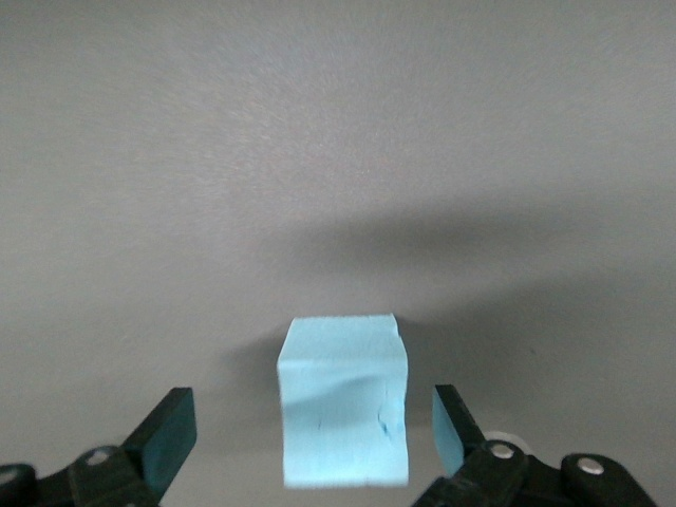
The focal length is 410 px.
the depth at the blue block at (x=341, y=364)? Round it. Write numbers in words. eighteen centimetres
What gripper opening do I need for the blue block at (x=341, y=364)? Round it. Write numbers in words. five centimetres
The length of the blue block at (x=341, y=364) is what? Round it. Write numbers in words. eight centimetres
